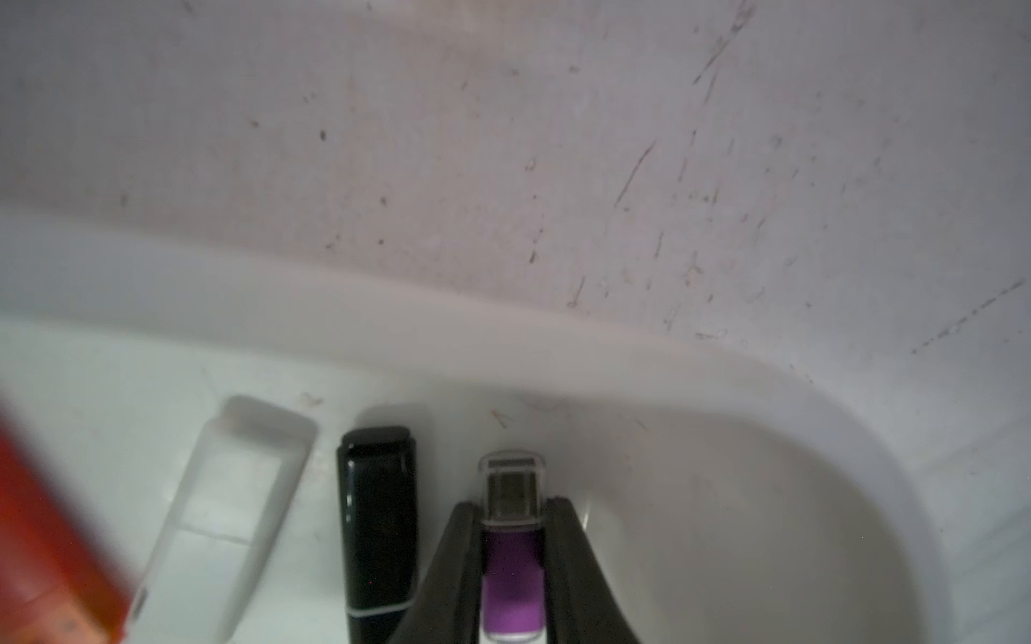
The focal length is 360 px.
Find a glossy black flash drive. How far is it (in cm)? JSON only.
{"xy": [379, 523], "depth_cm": 8.6}
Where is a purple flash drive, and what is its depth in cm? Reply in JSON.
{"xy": [511, 579], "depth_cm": 7.9}
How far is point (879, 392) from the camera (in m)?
0.124
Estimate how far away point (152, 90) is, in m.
0.072
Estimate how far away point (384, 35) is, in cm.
8.0
